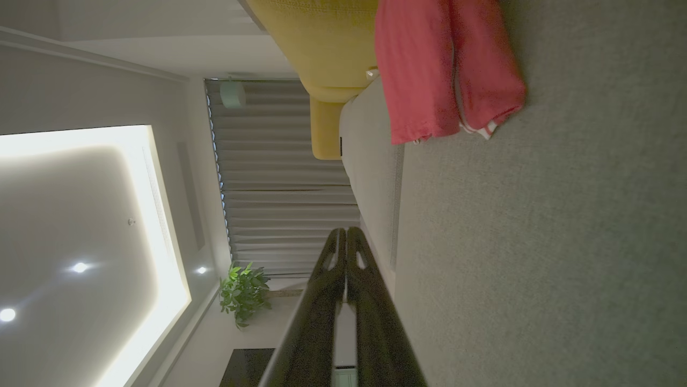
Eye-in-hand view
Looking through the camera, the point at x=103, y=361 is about two hundred twenty-two centimetres away.
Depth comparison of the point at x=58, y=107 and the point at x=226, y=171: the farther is the point at x=226, y=171.
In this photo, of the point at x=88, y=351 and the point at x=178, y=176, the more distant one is the point at x=178, y=176.
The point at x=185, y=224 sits three hundred fifty centimetres from the camera.
